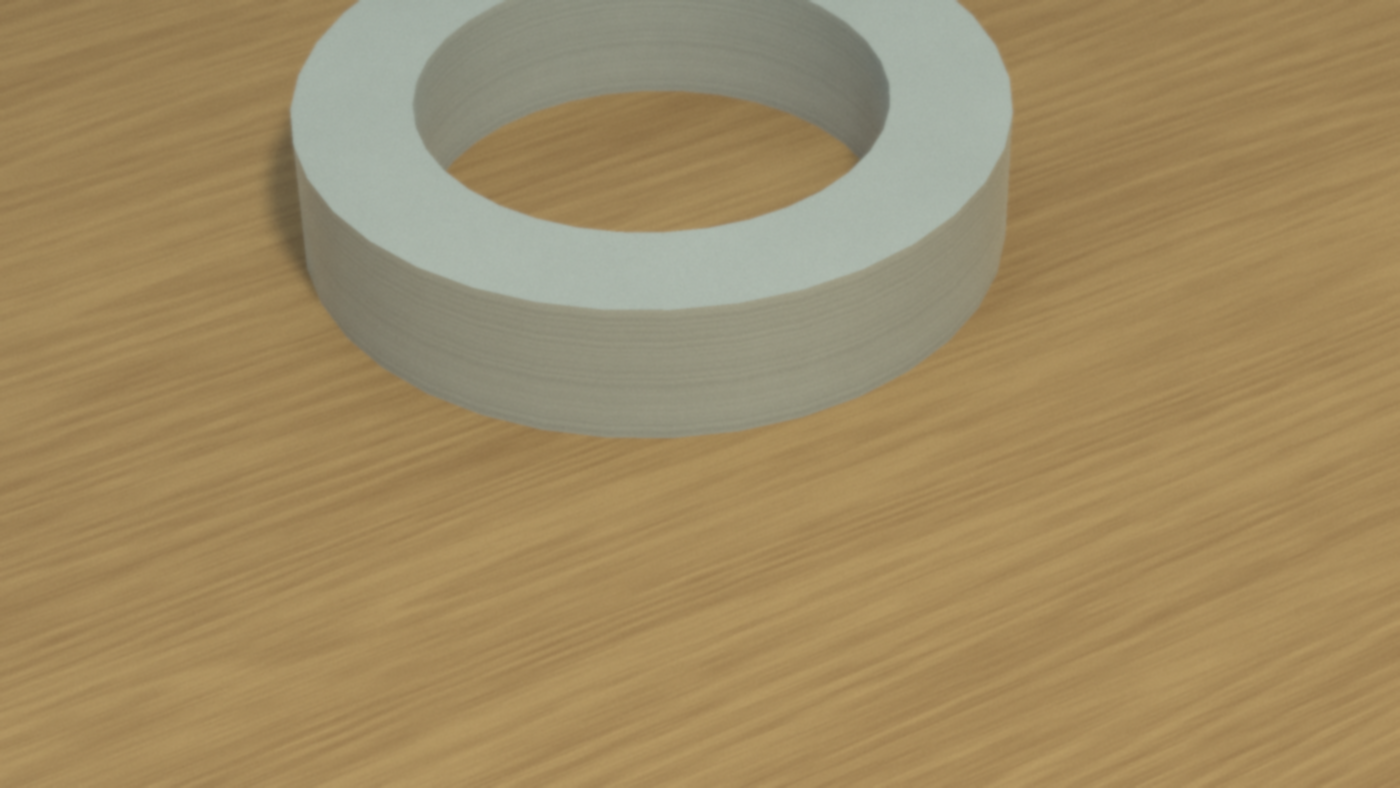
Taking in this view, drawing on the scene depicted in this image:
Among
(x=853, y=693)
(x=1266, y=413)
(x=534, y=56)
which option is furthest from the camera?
(x=534, y=56)

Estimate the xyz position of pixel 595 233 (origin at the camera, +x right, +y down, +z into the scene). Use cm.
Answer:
(-1.6, -2.4, 46.5)

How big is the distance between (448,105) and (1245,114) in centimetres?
13.6

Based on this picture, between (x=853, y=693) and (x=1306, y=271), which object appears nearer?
(x=853, y=693)

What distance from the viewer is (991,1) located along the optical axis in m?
0.561

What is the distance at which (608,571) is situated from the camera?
442mm

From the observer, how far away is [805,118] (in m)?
0.531

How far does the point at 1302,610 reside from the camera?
43.4 cm

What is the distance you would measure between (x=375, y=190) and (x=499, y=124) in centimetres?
6.0

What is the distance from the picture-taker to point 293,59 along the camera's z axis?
549 mm

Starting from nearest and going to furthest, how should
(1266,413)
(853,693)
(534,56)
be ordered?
(853,693) → (1266,413) → (534,56)

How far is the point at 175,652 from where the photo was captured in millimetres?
430

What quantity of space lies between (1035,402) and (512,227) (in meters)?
0.083

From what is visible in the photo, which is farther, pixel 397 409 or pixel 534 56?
pixel 534 56

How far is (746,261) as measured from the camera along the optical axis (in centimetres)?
45.9

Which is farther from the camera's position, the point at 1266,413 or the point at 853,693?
the point at 1266,413

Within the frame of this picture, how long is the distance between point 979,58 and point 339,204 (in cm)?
10.7

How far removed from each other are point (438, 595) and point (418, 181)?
0.072m

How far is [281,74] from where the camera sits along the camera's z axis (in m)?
0.545

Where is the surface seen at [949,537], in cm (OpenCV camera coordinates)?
(3.6, 2.1, 44.7)

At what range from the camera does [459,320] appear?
0.460 metres

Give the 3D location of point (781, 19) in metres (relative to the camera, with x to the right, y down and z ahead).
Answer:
(0.014, -0.063, 0.523)

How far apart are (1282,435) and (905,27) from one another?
9.6cm
